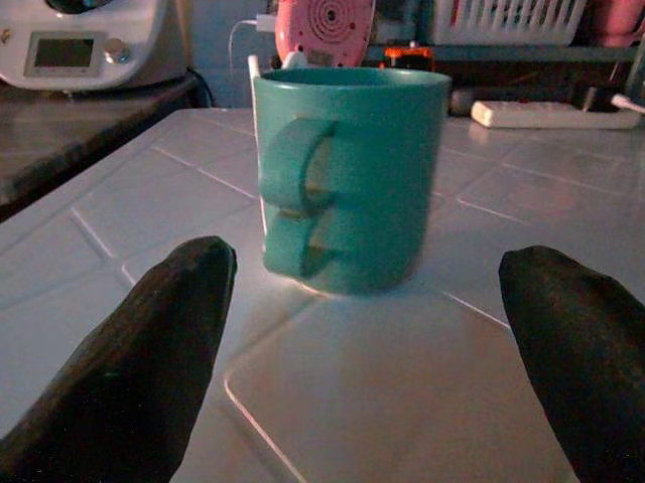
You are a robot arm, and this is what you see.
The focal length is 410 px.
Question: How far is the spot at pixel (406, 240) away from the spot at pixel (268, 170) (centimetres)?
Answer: approx. 6.2 centimetres

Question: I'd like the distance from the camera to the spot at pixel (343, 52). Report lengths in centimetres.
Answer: approx. 53.6 centimetres

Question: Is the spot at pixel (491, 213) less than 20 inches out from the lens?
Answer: yes

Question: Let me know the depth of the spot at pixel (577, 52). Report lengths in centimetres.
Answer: approx. 57.6 centimetres

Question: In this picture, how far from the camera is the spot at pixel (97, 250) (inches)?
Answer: approx. 8.8 inches

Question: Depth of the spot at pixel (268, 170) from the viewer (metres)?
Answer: approx. 0.135 metres

